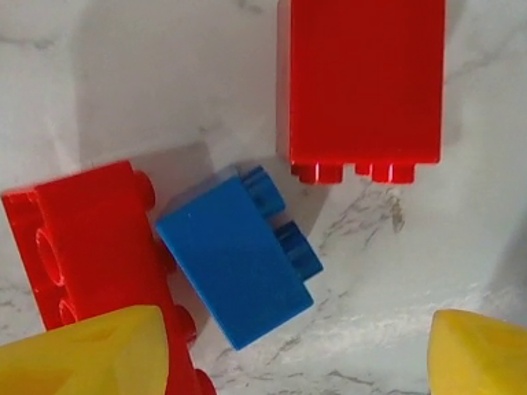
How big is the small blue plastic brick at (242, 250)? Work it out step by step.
True size ≈ 3.2 cm
Endpoints: (203, 187), (285, 320)
Size in pixels = √((285 − 203)² + (320 − 187)²) = 156 px
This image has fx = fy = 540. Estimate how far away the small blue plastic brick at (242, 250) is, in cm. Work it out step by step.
Depth = focal length × true size ÷ size in pixels = 540 × 3.2 ÷ 156 = 11.1 cm
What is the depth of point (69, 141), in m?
0.132
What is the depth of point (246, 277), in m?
0.108
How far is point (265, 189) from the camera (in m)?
0.122
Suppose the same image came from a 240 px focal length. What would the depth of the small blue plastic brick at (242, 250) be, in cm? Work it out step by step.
Depth = focal length × true size ÷ size in pixels = 240 × 3.2 ÷ 156 = 4.9 cm
